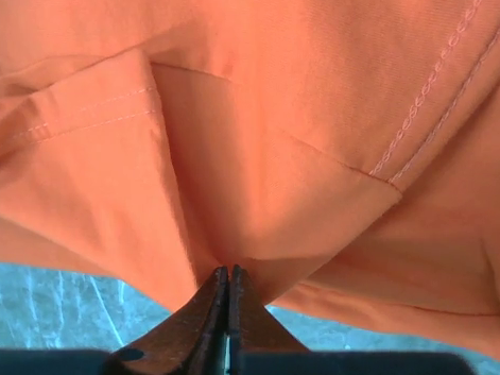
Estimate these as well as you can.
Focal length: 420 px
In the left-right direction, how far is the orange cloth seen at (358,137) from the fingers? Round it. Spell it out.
right four centimetres

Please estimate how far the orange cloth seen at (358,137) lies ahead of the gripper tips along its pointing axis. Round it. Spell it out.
one centimetre

